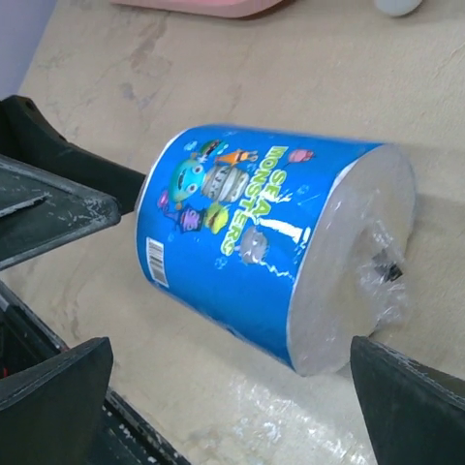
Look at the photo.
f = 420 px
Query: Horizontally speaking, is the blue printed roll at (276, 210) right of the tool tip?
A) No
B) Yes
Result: B) Yes
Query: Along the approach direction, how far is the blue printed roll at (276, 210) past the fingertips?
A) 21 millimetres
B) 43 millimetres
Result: B) 43 millimetres
